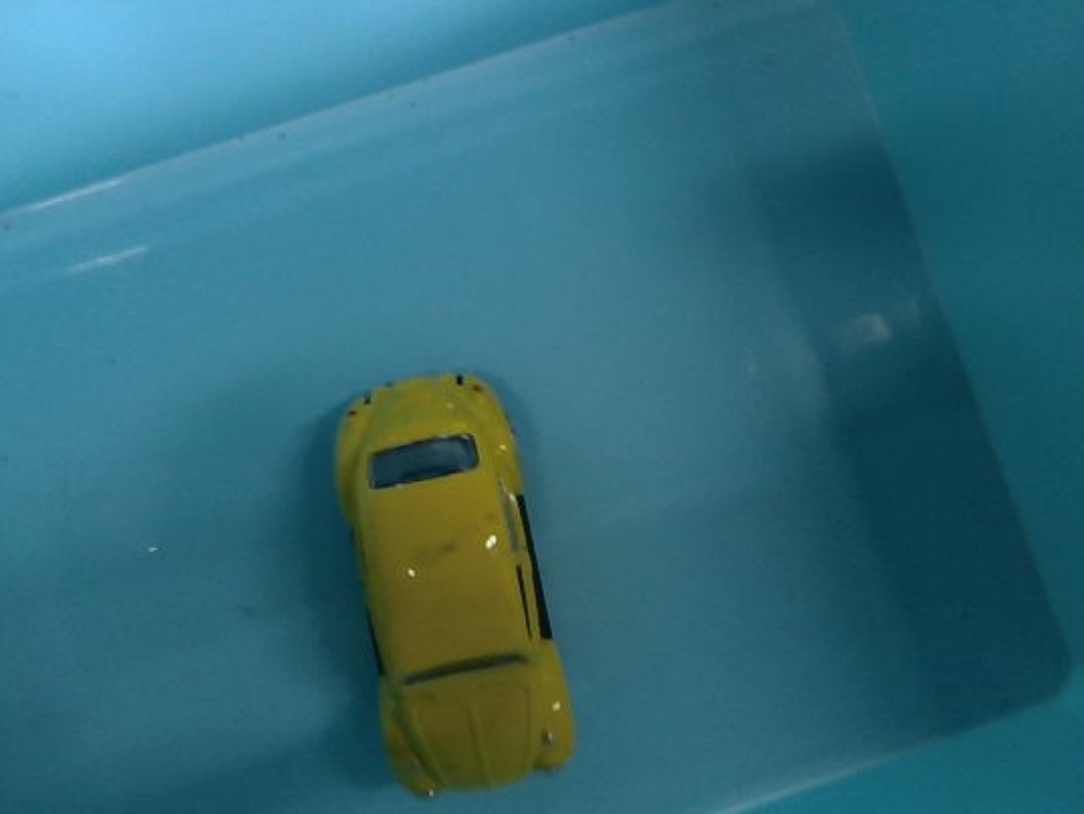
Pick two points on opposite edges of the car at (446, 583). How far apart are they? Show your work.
Physical size ≈ 4.3 cm
Endpoints: (368, 600), (537, 564)
Size in pixels = √((537 - 368)² + (600 - 564)²) = 173 px
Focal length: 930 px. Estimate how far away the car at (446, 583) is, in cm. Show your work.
Distance = focal length · physical size / size in pixels = 930 · 4.3 / 173 = 23.1 cm
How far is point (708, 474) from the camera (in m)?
0.25
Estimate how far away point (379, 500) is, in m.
0.22
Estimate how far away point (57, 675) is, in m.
0.25
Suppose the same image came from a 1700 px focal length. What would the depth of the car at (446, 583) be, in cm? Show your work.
Distance = focal length · physical size / size in pixels = 1700 · 4.3 / 173 = 42.3 cm
